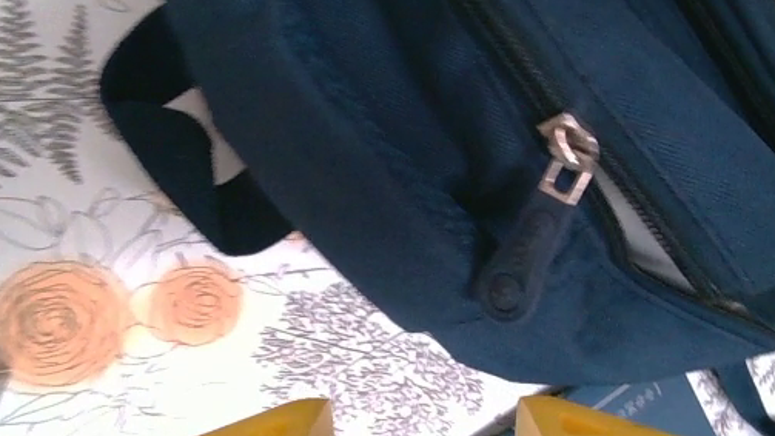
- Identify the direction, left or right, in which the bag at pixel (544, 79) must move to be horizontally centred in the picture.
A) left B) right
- A
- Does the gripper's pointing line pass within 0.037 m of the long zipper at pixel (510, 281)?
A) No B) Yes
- B
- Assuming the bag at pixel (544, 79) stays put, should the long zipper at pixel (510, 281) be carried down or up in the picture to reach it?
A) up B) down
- A
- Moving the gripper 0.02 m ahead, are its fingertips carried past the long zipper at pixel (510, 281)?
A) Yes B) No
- B
